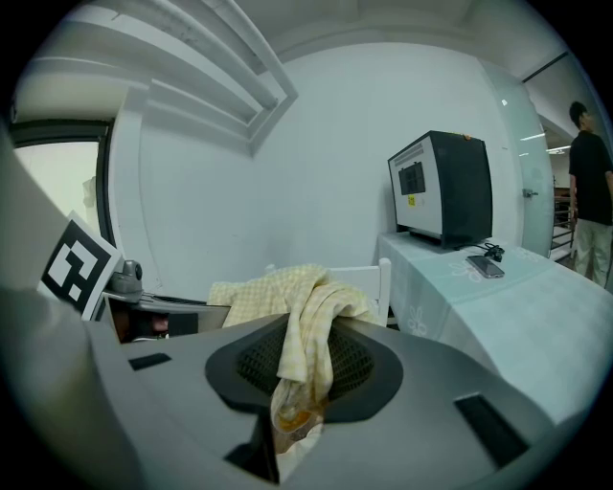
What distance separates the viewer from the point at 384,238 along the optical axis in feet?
2.822

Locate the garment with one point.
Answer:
[301, 335]

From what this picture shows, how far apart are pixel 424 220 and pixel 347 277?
521 millimetres

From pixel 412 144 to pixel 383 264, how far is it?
1.974ft

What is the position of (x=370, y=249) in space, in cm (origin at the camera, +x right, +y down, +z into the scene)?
(50.3, 3.3, 106.4)

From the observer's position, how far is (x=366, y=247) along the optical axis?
107.0cm

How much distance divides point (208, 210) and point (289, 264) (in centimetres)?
81.3

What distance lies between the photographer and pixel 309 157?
101.6 cm

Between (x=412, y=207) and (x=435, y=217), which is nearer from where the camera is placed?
(x=435, y=217)

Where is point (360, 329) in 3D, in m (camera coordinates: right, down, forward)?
(0.035, 0.053, 0.080)

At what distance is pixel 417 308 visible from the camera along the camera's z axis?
0.407 m

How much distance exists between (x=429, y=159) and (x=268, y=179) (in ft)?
3.693

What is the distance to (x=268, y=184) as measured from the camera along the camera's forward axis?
3.859 ft

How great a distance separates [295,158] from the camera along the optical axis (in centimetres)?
105.0

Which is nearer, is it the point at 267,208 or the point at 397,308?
the point at 397,308

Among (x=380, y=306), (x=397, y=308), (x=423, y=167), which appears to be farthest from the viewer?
(x=397, y=308)

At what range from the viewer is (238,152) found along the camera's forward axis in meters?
1.000

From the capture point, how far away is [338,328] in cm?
8.9
